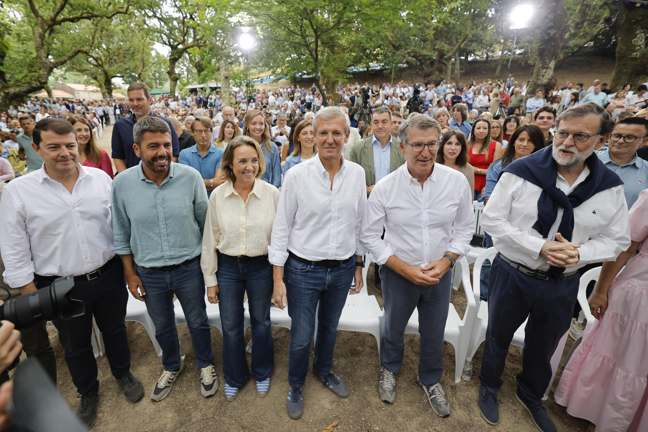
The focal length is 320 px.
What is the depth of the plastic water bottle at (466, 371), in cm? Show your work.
Endpoints: (470, 360), (465, 380)
Actual size ≈ 18.6 cm
Size in pixels = sqrt((470 - 465)^2 + (380 - 360)^2) = 21 px
Distance from the camera = focal length * actual size / size in pixels = 320 * 18.6 / 21 = 283.4 cm
